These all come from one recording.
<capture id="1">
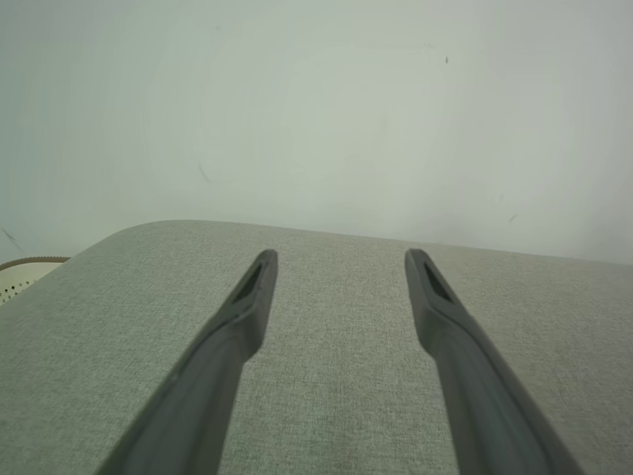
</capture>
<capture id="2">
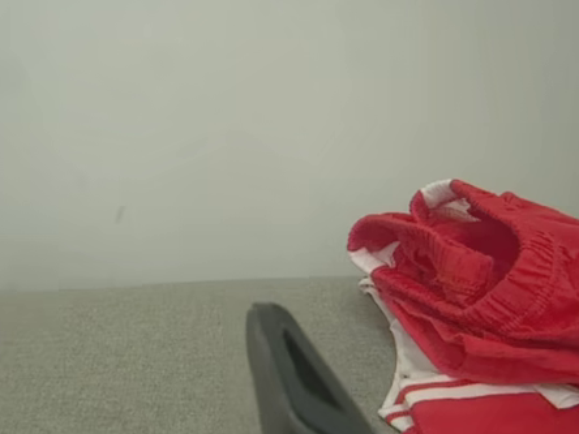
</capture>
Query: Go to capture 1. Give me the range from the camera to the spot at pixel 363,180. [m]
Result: The distance between the lens and the spot at pixel 363,180 is 0.547 m.
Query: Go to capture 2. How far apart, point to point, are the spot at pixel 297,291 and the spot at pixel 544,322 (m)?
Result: The spot at pixel 297,291 and the spot at pixel 544,322 sit about 0.163 m from each other.
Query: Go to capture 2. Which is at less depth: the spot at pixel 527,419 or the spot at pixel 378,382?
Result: Looking at the spot at pixel 527,419 and the spot at pixel 378,382, what sits nearer the lens is the spot at pixel 527,419.
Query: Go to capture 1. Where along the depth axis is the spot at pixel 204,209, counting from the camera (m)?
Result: The camera depth at the spot at pixel 204,209 is 0.598 m.
